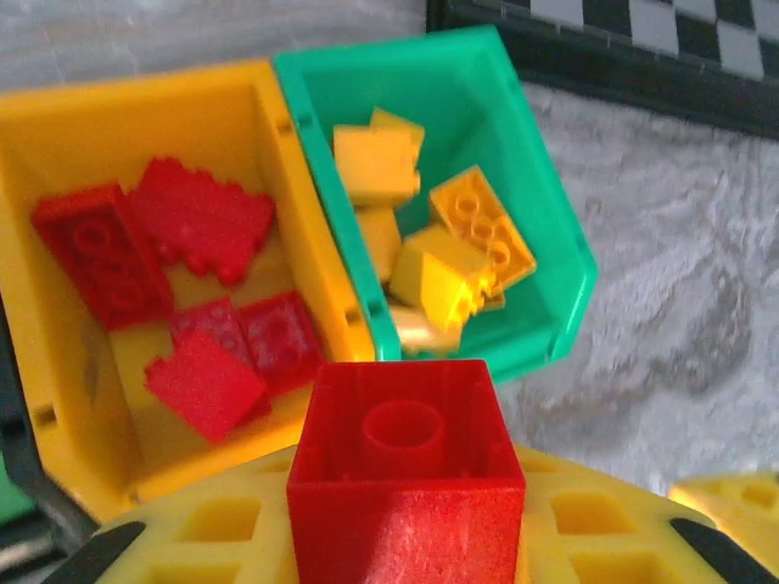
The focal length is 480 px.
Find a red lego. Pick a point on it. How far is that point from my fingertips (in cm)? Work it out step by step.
Where the fingertips would meet: at (402, 472), depth ≈ 9.3 cm
Red lego: at (90, 230), depth ≈ 19.8 cm
Forward = object depth - fingertip depth = 19.8 - 9.3 = 10.5 cm
Right of the fingertips ≈ -12.9 cm
Down from the fingertips ≈ -6.1 cm
Total distance = √(forward² + right² + down²) = √(10.5² + (-12.9)² + (-6.1)²) = 17.7 cm
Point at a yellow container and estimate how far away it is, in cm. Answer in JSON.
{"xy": [115, 447], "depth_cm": 20.1}
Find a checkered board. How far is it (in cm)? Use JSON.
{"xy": [653, 54], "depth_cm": 33.2}
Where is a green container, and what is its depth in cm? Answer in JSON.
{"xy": [450, 82], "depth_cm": 26.2}
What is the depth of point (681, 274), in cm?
35.1
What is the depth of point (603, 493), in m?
0.067
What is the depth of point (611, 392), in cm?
31.5
